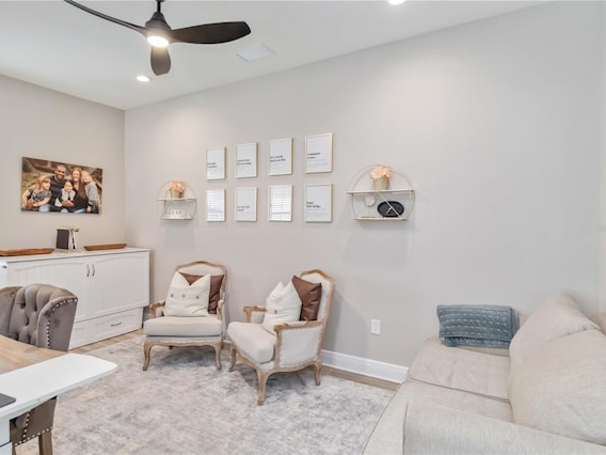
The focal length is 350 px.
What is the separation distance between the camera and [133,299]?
4.29 m

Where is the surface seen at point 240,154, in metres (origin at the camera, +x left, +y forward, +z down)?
(0.69, 3.82, -0.80)

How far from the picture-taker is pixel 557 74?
2.48 m

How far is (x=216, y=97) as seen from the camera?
13.1 ft

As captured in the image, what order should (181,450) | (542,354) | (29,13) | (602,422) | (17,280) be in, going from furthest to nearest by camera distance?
(17,280)
(29,13)
(181,450)
(542,354)
(602,422)

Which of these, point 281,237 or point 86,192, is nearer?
point 281,237

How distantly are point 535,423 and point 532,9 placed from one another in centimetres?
271

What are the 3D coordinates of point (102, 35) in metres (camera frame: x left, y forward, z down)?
(1.65, 2.85, -1.58)

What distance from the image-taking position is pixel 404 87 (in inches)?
117

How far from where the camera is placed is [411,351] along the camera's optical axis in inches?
117

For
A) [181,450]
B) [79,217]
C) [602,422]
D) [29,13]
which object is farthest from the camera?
[79,217]

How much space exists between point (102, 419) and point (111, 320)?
6.35 ft

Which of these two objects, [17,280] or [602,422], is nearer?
[602,422]

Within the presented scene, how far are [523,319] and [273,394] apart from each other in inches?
74.9

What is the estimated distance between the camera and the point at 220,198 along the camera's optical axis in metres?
3.97

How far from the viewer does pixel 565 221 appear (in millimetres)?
2462

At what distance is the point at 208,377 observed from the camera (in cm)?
302

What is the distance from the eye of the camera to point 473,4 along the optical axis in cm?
252

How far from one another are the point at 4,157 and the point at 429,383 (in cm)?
447

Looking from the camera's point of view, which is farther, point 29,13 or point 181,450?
point 29,13

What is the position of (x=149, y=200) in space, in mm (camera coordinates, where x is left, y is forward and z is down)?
(2017, 4558, -358)

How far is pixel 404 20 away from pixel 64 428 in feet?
12.2

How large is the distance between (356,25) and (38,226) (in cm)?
394
